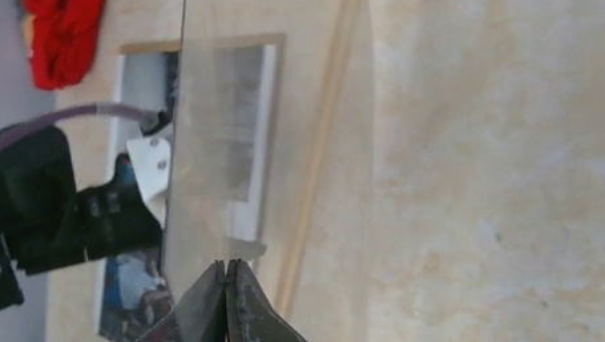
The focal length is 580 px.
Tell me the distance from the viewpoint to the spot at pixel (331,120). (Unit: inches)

20.9

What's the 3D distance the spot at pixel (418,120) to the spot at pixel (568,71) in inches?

4.6

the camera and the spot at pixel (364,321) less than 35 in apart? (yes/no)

yes

